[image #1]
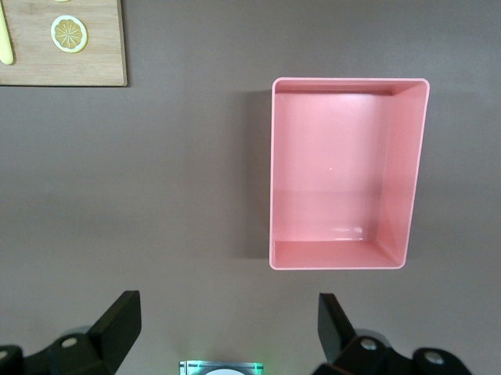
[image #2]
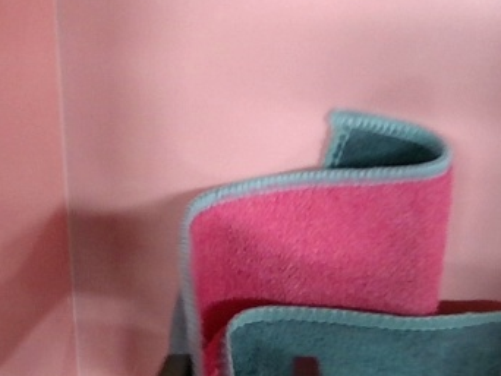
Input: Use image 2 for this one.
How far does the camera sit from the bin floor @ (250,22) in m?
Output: 0.189
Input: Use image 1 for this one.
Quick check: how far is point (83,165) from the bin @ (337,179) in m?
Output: 0.492
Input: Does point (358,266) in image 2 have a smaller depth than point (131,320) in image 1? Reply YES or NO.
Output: NO.
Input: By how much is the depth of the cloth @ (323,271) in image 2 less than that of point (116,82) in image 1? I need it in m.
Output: 0.324
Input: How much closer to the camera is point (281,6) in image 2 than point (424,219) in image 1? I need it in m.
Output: 0.427
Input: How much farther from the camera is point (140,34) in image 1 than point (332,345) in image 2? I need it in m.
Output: 0.304
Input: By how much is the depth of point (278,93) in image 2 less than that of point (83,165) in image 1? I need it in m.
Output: 0.383
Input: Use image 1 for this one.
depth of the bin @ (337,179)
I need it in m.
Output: 0.590
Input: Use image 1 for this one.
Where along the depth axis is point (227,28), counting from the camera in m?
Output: 0.524
